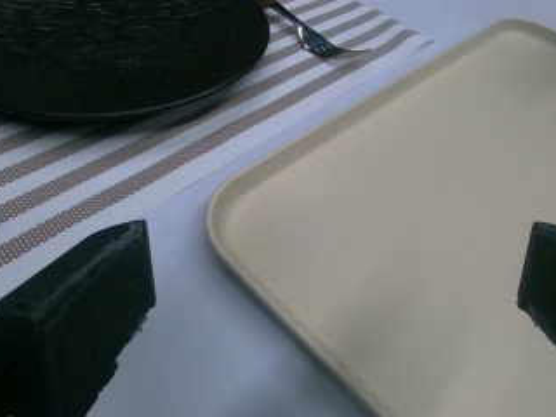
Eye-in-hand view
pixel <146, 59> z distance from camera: 10.3 in
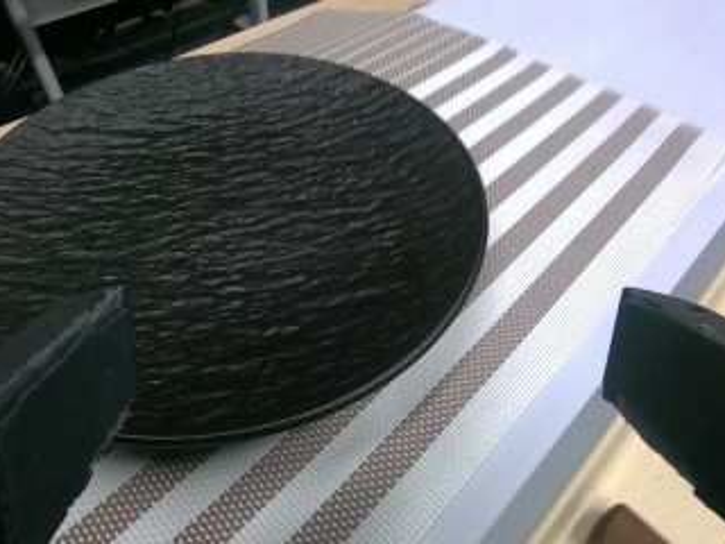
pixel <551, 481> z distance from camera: 5.9 in
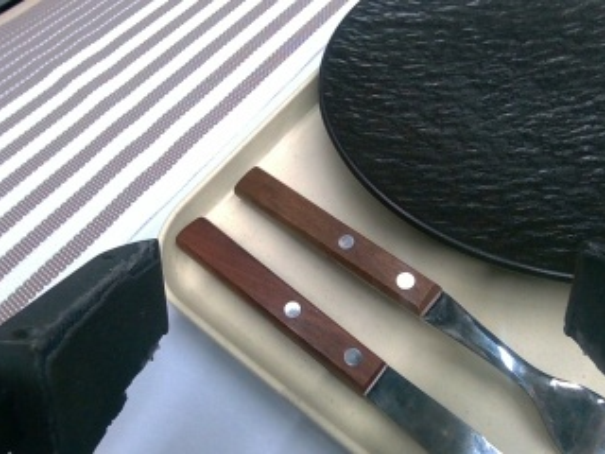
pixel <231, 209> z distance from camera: 7.5 in
